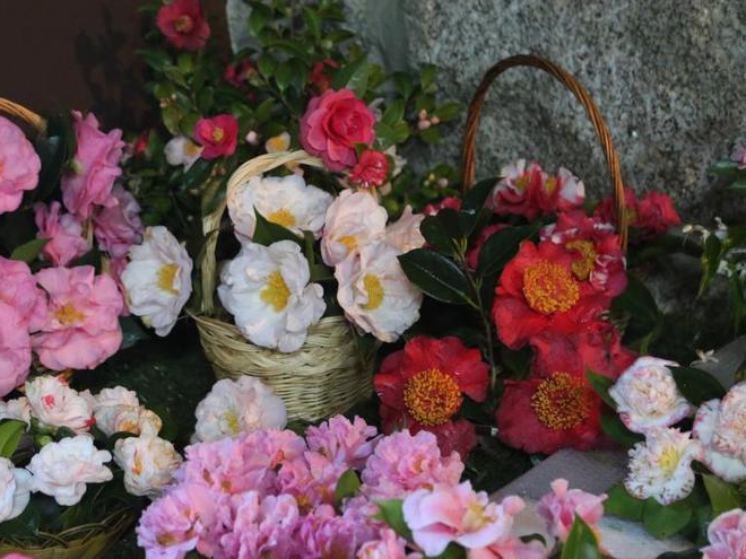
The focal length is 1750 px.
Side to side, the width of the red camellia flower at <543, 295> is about 0.3 ft.
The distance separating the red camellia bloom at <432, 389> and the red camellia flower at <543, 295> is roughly 0.4 ft.
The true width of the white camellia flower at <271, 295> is 0.4 ft.
